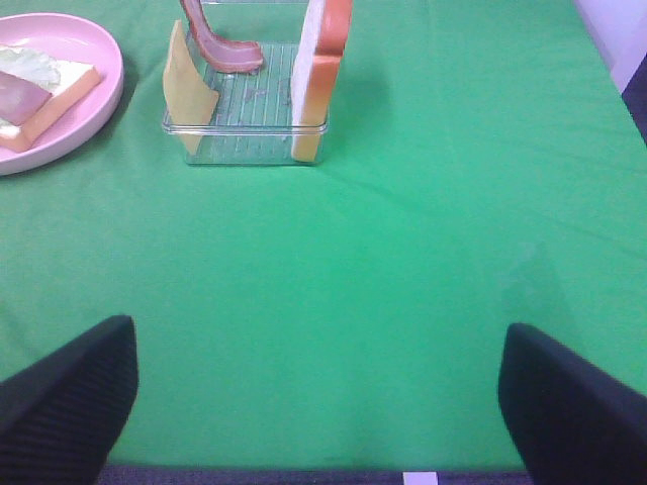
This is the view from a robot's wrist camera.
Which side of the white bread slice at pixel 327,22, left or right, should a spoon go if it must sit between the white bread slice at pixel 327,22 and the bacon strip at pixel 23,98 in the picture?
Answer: Left
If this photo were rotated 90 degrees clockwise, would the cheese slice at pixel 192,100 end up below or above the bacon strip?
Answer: Below
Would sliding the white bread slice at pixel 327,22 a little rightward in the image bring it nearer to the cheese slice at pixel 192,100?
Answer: No
